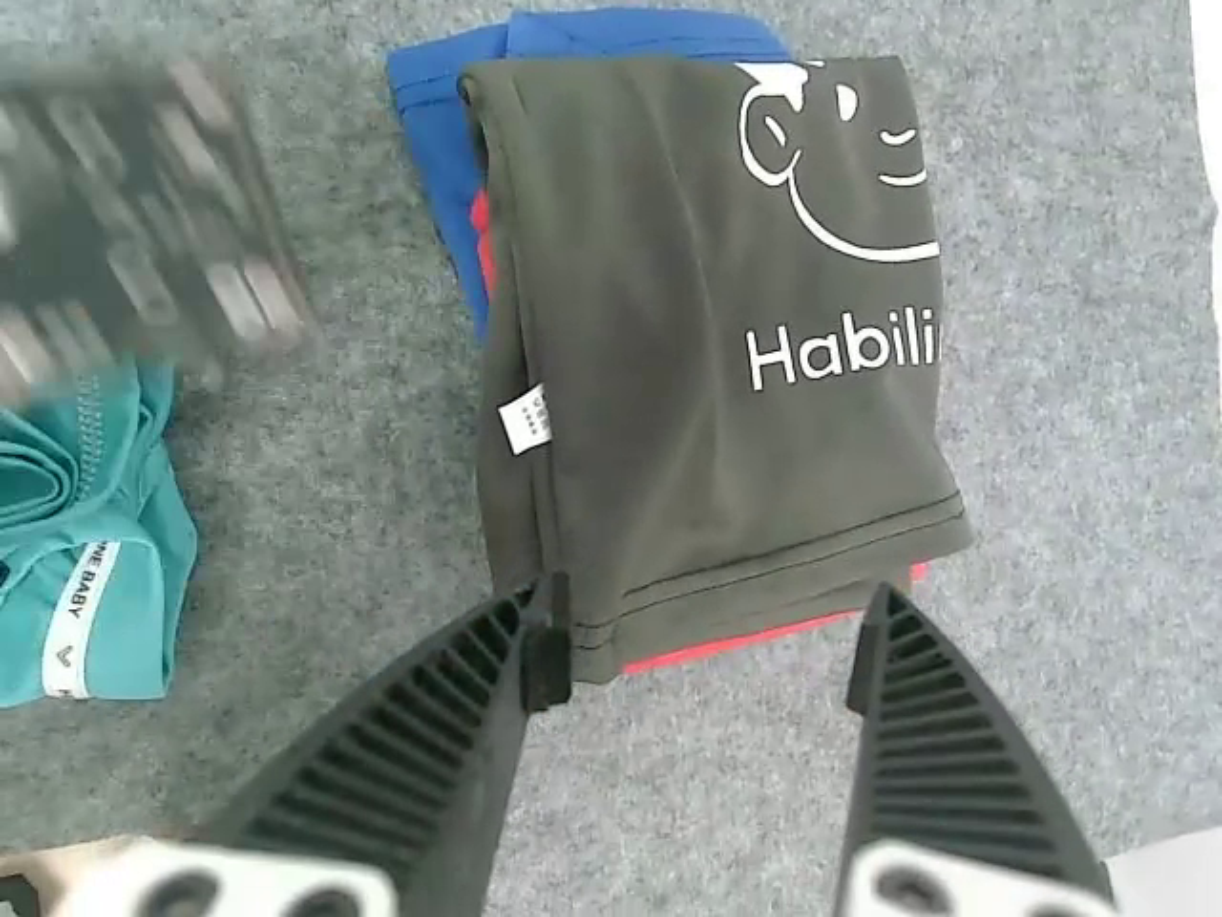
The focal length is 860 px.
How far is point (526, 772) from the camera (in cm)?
29.8
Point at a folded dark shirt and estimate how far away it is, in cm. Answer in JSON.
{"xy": [726, 304], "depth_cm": 26.3}
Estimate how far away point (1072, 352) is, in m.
0.390
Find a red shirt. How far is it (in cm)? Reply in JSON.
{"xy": [715, 650], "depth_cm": 29.9}
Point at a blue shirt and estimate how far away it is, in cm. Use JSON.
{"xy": [432, 85], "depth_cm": 28.3}
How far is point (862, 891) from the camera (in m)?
0.072
